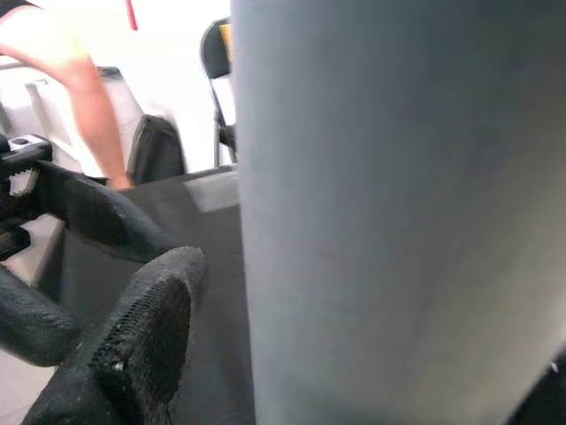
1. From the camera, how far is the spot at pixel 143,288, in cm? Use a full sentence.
The distance between the lens and the spot at pixel 143,288 is 6.8 centimeters.
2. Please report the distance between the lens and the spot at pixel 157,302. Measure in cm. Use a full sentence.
The camera sees the spot at pixel 157,302 at a depth of 6.6 centimeters.
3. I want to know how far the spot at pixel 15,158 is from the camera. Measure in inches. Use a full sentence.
The range from the camera to the spot at pixel 15,158 is 6.7 inches.
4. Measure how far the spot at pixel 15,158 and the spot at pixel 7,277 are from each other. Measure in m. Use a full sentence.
The estimated distance from the spot at pixel 7,277 to the spot at pixel 15,158 is 0.075 meters.
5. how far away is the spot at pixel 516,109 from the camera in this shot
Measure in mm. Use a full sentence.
In this image, the depth of the spot at pixel 516,109 is roughly 42 millimeters.
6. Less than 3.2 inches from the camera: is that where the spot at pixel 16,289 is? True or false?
False
